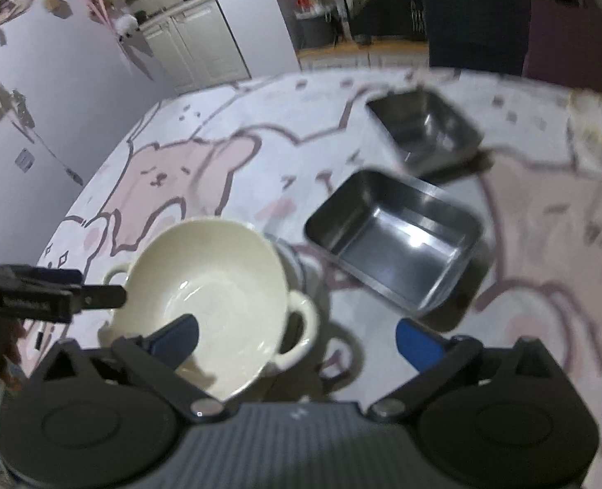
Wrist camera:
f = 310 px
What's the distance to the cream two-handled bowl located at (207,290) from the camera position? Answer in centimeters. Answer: Around 28.7 centimeters.
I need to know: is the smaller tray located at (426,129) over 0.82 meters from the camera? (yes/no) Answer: No.
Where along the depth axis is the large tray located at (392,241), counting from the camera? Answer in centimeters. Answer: Around 28.3 centimeters.
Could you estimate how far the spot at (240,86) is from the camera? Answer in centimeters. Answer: Around 58.7 centimeters.
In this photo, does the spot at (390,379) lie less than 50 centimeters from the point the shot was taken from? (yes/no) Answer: Yes.
